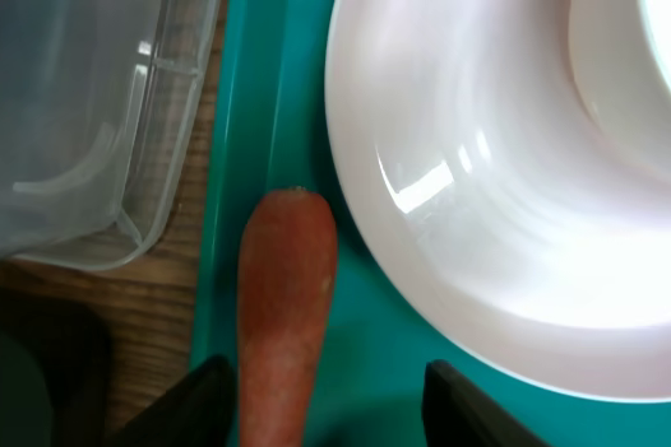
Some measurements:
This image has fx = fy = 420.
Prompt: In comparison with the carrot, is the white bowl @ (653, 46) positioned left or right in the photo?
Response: right

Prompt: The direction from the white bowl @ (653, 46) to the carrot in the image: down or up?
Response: down

